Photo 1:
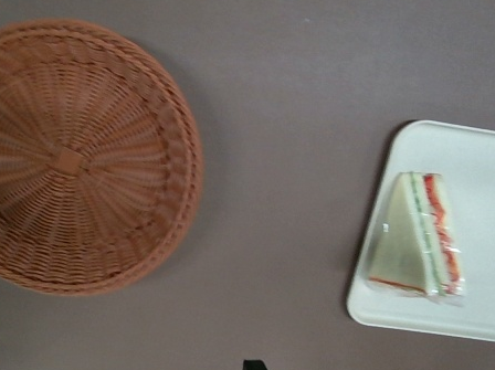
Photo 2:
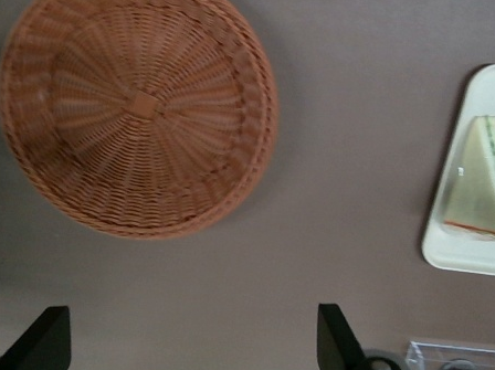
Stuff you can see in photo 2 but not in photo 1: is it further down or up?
down
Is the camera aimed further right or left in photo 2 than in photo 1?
left
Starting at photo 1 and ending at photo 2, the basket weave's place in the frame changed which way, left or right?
right
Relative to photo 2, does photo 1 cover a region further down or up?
up
